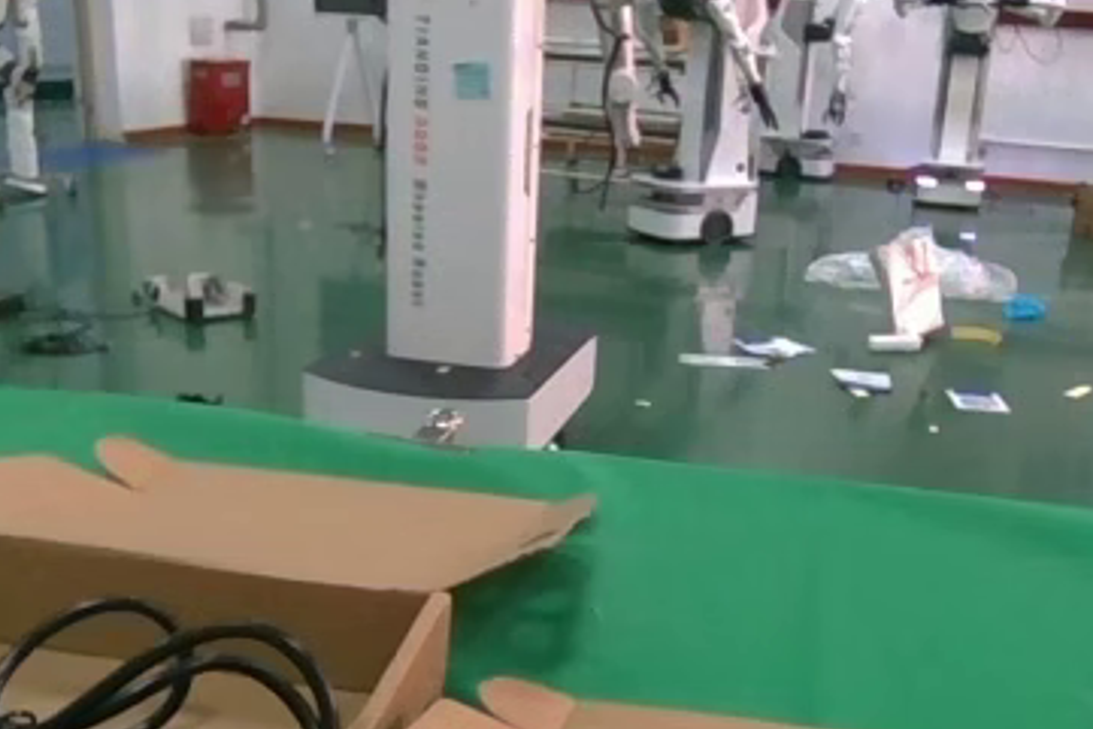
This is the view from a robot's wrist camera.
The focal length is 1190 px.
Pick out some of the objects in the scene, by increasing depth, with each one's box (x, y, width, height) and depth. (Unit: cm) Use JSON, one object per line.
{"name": "clear plastic bag", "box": [805, 248, 212, 54], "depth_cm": 520.3}
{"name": "red box", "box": [185, 57, 66, 79], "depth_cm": 682.6}

